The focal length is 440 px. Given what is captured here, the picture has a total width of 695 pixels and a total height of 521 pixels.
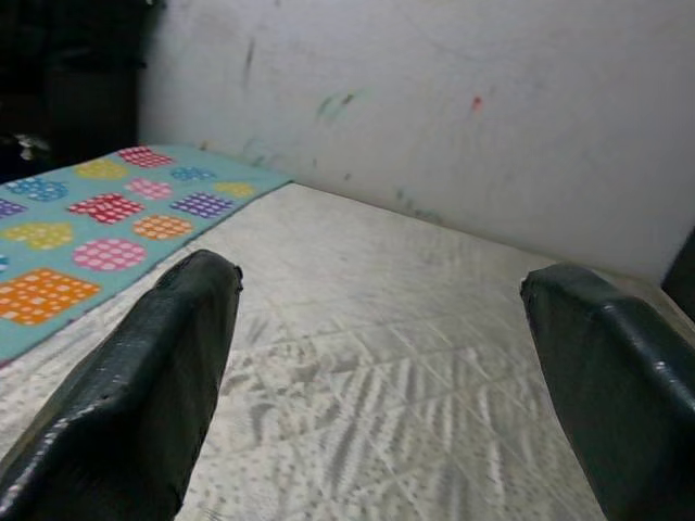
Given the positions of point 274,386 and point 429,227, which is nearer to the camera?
point 274,386

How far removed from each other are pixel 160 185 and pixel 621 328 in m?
1.241

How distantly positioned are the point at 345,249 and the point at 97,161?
72.5cm

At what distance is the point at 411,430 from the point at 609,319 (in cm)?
59.2

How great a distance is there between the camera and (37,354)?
0.594m

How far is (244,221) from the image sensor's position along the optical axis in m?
1.090

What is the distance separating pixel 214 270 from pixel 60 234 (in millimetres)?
952

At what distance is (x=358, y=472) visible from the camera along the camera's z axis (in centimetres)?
53.7

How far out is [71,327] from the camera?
0.651 meters

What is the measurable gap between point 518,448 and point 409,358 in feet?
0.689

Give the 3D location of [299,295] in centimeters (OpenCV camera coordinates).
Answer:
(-9.8, 7.7, 85.6)

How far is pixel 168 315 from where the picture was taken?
0.069m

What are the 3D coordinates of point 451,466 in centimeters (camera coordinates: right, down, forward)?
(13.1, 27.4, 57.8)

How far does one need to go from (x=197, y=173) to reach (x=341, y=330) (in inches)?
29.90

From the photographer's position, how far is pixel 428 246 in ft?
3.944

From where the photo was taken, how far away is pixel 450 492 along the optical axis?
542 millimetres

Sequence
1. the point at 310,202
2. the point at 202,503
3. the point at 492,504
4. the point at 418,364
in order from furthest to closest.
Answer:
1. the point at 310,202
2. the point at 418,364
3. the point at 492,504
4. the point at 202,503

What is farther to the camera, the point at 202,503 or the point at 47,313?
the point at 47,313

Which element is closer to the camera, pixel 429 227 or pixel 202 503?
pixel 202 503

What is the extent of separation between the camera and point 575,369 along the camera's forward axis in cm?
8.3

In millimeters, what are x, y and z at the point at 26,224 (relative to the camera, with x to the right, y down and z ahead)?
(-642, -62, 878)

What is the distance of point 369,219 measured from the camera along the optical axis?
1.287 meters

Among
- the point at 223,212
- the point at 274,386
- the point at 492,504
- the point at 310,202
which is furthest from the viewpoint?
the point at 310,202
